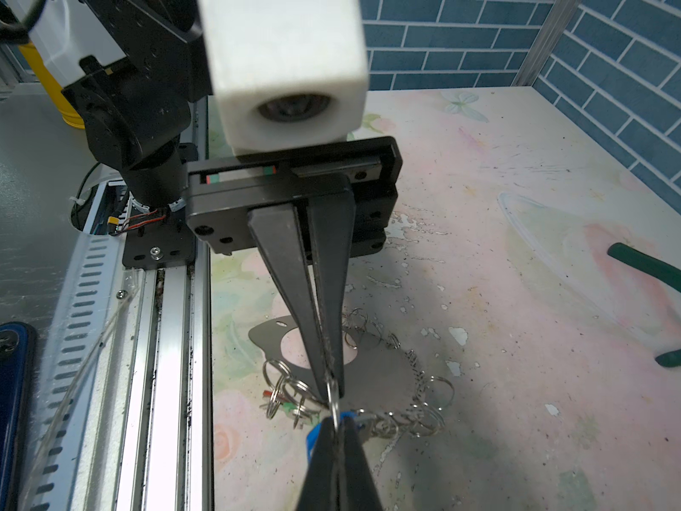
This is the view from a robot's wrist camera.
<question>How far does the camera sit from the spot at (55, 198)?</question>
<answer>Maybe 346 mm.</answer>
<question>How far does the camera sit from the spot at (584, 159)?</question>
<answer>Maybe 538 mm.</answer>
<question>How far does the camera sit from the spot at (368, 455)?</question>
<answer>Maybe 234 mm.</answer>
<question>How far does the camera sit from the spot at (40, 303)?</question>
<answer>Maybe 272 mm.</answer>
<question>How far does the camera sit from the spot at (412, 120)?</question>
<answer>Maybe 545 mm.</answer>
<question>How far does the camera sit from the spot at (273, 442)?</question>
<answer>Maybe 232 mm.</answer>
